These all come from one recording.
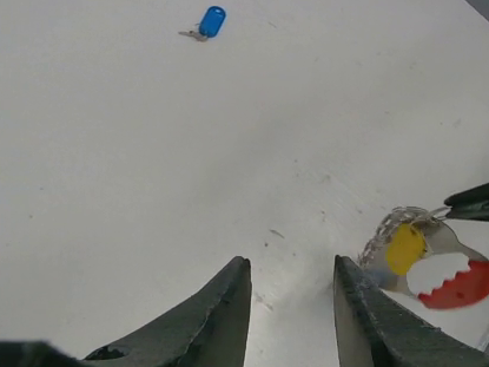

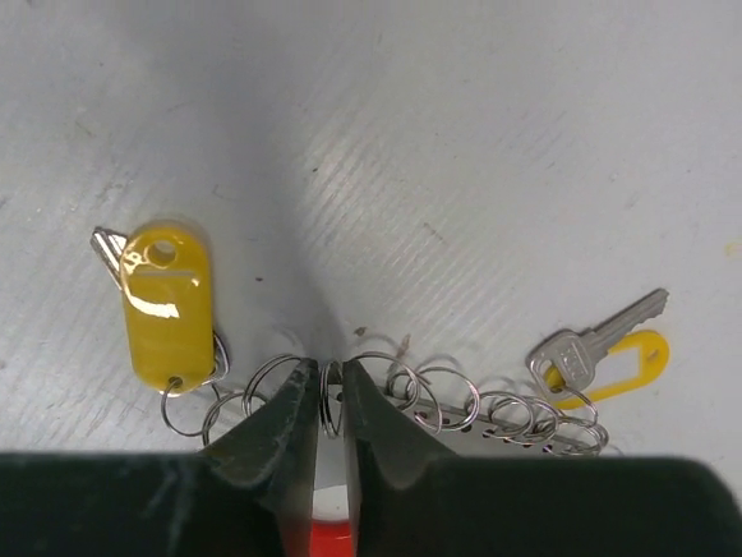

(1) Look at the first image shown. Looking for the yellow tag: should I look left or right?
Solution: right
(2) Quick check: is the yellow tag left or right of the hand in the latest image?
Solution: left
